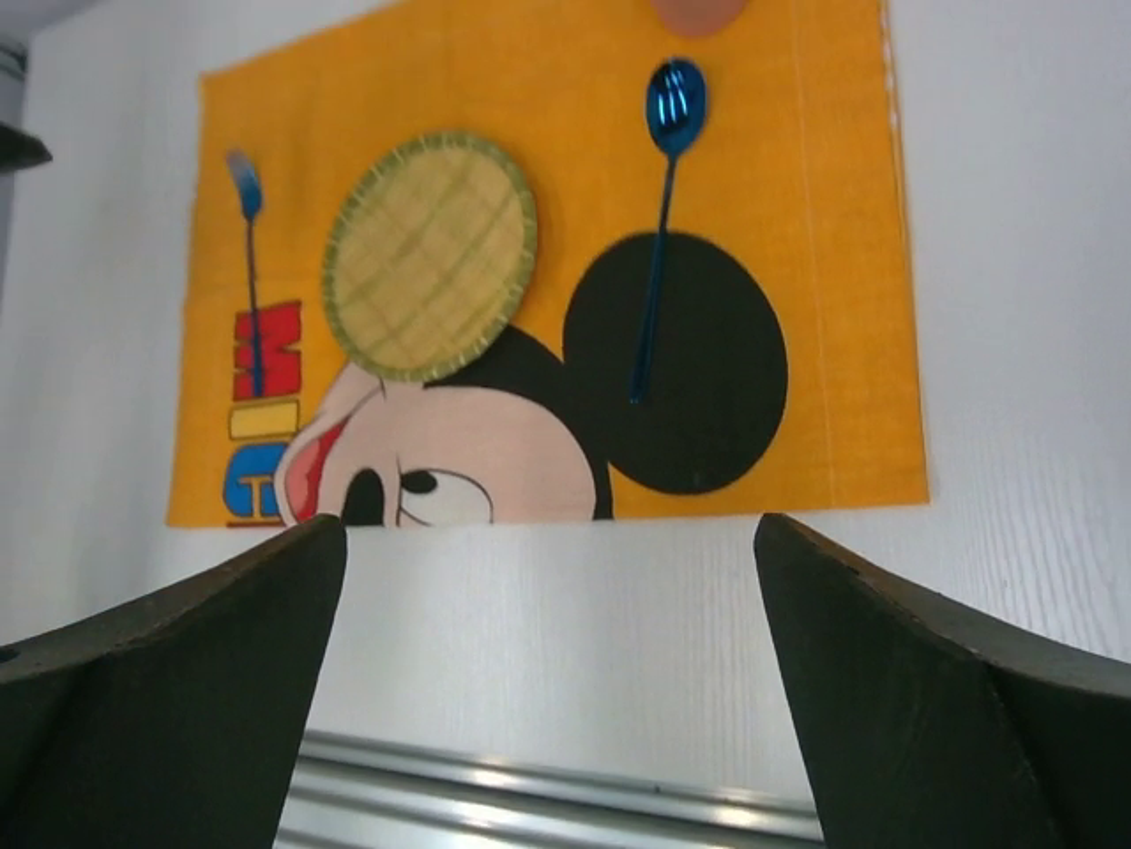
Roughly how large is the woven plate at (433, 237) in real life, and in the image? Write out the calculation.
Physical size: about 17.6 cm
Edges: (373, 370), (487, 140)
Apparent size = sqrt((487 - 373)^2 + (370 - 140)^2) = 257 px
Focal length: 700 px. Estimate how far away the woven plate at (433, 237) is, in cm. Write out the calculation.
Depth = focal length * physical size / apparent size = 700 * 17.6 / 257 = 47.9 cm
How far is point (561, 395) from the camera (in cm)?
44.1
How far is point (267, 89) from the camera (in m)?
0.597
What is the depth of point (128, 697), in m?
0.075
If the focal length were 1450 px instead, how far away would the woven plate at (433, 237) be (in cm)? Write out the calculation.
Depth = focal length * physical size / apparent size = 1450 * 17.6 / 257 = 99.3 cm
